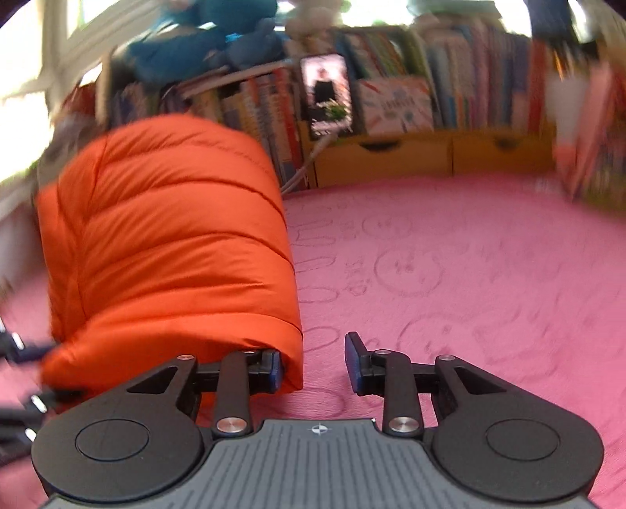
point (x=297, y=125) observed depth = 434 mm
point (x=325, y=195) depth from viewpoint = 449 mm
nearer to lens (point (x=206, y=376) / point (x=329, y=105)) = point (x=206, y=376)
